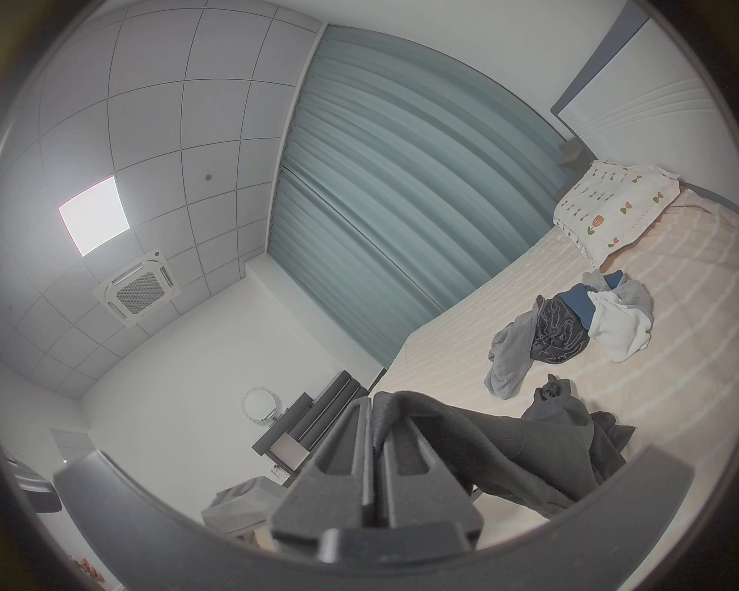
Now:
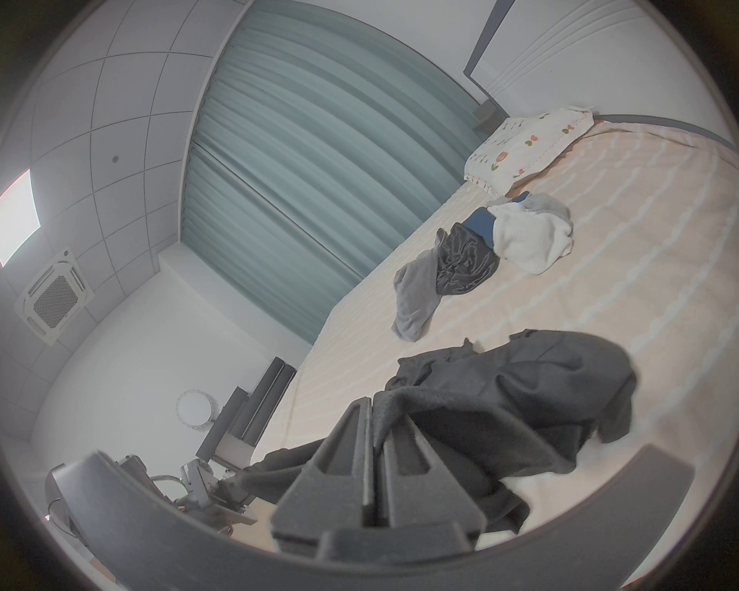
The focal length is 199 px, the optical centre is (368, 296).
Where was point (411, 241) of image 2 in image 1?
[498, 283]
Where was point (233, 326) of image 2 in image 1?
[309, 336]
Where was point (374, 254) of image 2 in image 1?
[455, 287]
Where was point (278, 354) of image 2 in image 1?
[346, 367]
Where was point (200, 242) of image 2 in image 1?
[285, 256]
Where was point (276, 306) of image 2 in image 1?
[351, 323]
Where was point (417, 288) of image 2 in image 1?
[515, 353]
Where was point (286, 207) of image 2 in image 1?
[372, 235]
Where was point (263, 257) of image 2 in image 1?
[345, 278]
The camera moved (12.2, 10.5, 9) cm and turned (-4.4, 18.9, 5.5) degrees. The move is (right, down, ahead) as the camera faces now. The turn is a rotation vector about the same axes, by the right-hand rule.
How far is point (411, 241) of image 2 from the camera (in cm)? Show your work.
In image 1: (498, 283)
Lens distortion: too large to triangulate
Depth: about 116.6 cm
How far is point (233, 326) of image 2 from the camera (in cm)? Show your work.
In image 1: (309, 336)
Lens distortion: too large to triangulate
Depth: about 239.2 cm
